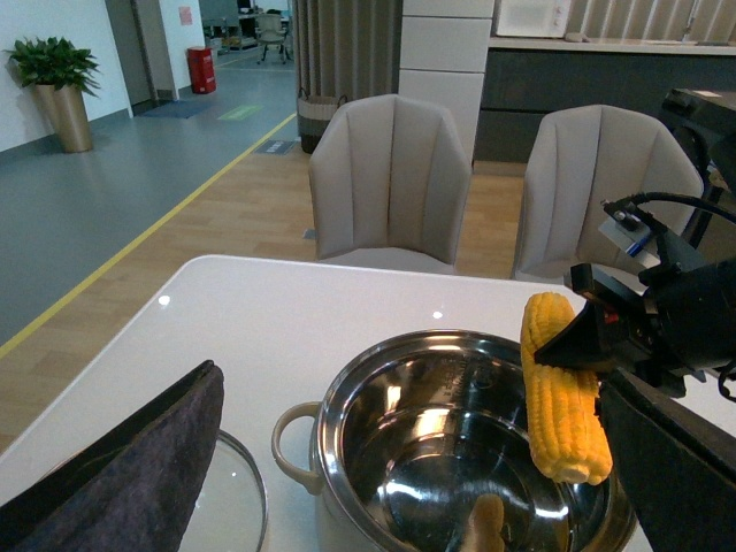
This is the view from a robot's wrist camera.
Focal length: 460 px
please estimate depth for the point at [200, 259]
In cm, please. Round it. 87 centimetres
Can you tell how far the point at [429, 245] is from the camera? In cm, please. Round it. 148 centimetres
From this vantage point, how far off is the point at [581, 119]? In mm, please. 1305 millimetres
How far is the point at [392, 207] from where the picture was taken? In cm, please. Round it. 150 centimetres
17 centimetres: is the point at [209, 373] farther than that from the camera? no
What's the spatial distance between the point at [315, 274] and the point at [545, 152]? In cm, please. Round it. 82 centimetres
